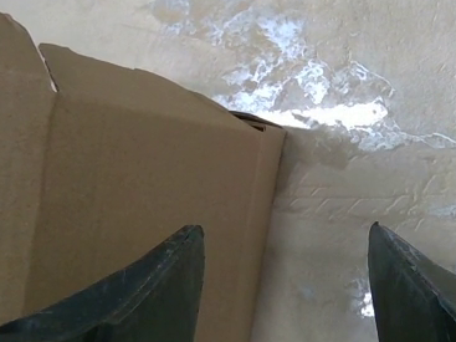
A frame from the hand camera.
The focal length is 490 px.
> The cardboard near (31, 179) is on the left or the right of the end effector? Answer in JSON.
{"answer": "left"}
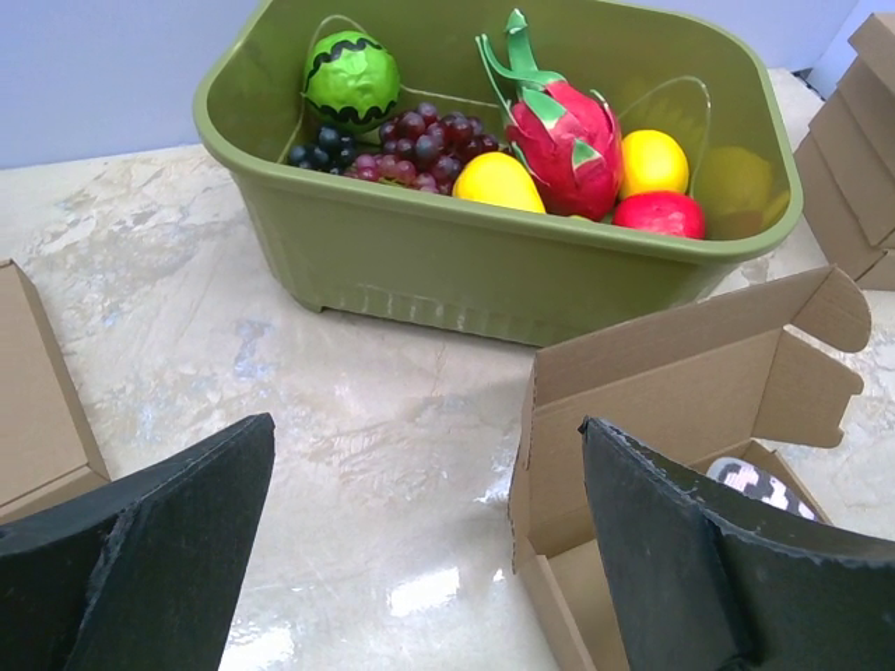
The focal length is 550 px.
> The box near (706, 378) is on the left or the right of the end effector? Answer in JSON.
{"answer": "right"}
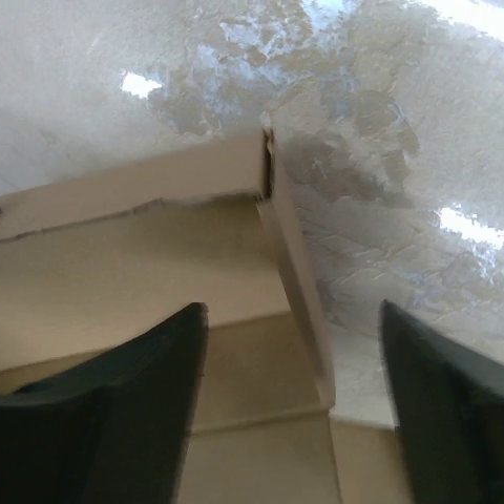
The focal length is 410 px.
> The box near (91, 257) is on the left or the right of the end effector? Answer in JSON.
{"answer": "left"}
